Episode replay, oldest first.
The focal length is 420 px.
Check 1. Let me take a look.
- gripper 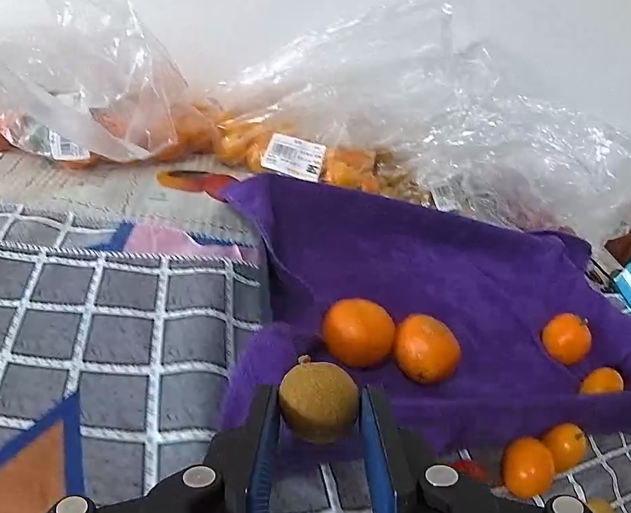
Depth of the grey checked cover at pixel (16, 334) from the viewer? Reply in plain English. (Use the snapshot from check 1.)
That's 7.2 inches.
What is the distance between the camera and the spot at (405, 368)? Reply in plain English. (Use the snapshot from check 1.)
About 8.9 inches from the camera.
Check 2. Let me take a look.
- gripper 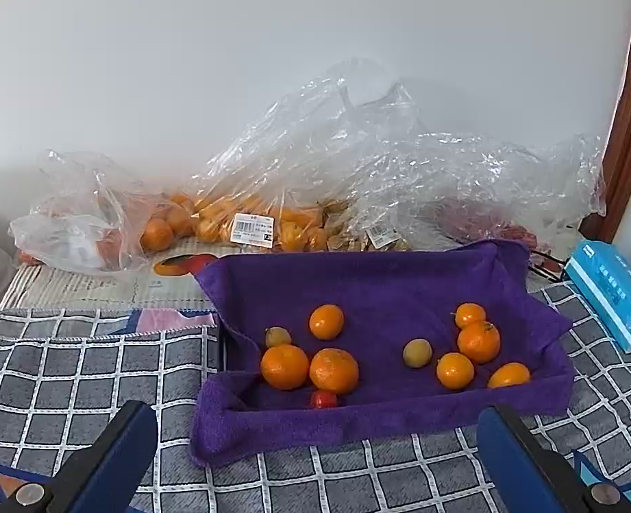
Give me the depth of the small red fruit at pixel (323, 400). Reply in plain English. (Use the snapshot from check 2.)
12.5 inches, roughly.
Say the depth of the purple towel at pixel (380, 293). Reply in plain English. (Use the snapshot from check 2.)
Approximately 18.2 inches.
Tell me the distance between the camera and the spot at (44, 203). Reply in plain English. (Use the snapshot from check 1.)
10.6 inches or so.
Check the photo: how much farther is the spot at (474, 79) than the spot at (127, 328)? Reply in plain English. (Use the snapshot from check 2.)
6.3 inches.
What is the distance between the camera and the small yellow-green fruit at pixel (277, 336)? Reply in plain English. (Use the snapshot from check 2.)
The camera is 14.7 inches from the small yellow-green fruit at pixel (277, 336).
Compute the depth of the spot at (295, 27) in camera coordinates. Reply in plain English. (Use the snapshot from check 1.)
16.3 inches, roughly.
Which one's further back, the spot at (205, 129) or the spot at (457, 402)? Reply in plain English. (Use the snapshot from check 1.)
Looks like the spot at (205, 129).
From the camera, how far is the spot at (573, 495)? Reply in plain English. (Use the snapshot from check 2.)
Close to 2.5 inches.
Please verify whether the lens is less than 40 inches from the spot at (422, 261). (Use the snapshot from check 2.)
Yes
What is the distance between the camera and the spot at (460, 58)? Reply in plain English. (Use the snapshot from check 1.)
Depth: 17.0 inches.
